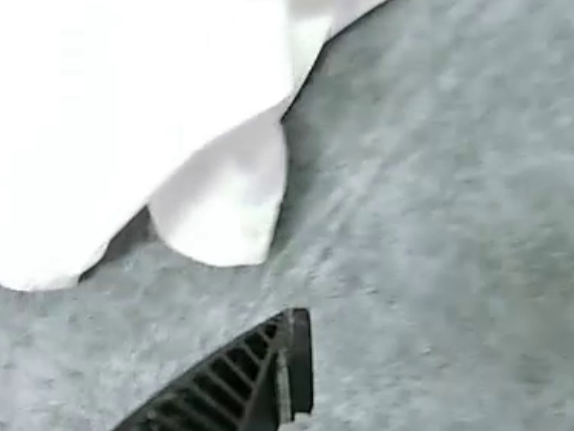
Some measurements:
Operator: What's farther from the viewpoint: point column 136, row 377 or point column 184, row 64?
Robot: Point column 136, row 377.
Operator: Measure point column 550, row 417 to point column 36, row 128, straight line.
Robot: 0.160 m.
Operator: At what distance from the camera does point column 36, row 128 appear?
Robot: 0.174 m.
Operator: Could you tell me how far apart point column 540, row 345 and point column 418, row 36 really are?
Robot: 0.094 m.
Operator: How far from the camera would you say point column 550, row 417 is?
Robot: 0.200 m.
